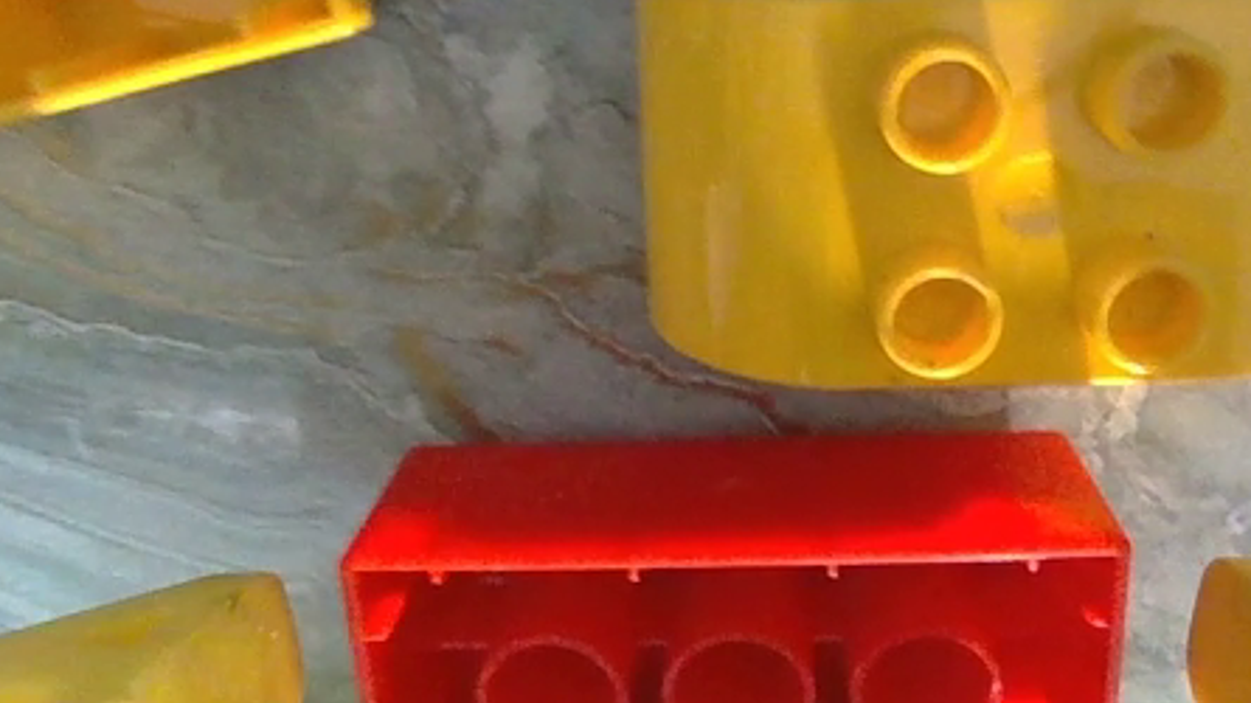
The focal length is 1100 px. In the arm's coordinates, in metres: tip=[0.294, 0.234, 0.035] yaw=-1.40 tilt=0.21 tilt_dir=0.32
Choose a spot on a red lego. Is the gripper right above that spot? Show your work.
Red lego: at (827, 642)
Going straight down, the gripper lands at: (747, 622)
Error right in the picture ≈ 0.007 m
Error up in the picture ≈ -0.004 m
Picture right, in the arm's axes = (cos(yaw), sin(yaw)) = (cos(-1.40), sin(-1.40)) = (0.170, -0.985)
Picture up, in the arm's axes = (-sin(yaw), cos(yaw)) = (0.985, 0.170)
Move = error right · picture right + error up · picture up = 0.007 · (0.170, -0.985) + (-0.004) · (0.985, 0.170) = (-0.003, -0.008) m
New position = tip + move = (0.294, 0.234) + (-0.003, -0.008) = (0.291, 0.226) m
Length of the move = √((-0.003)² + (-0.008)²) = 0.009 m
Lined up (within 0.02 m)? 0.009 < 0.02, so yes
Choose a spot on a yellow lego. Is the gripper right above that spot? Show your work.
Yellow lego: at (951, 178)
Going straight down, the gripper lands at: (747, 622)
Error right in the picture ≈ 0.016 m
Error up in the picture ≈ 0.039 m
Picture right, in the arm's axes = (cos(yaw), sin(yaw)) = (cos(-1.40), sin(-1.40)) = (0.170, -0.985)
Picture up, in the arm's axes = (-sin(yaw), cos(yaw)) = (0.985, 0.170)
Move = error right · picture right + error up · picture up = 0.016 · (0.170, -0.985) + 0.039 · (0.985, 0.170) = (0.041, -0.009) m
New position = tip + move = (0.294, 0.234) + (0.041, -0.009) = (0.335, 0.225) m
Length of the move = √(0.041² + (-0.009)²) = 0.042 m
Lined up (within 0.02 m)? 0.042 ≥ 0.02, so no
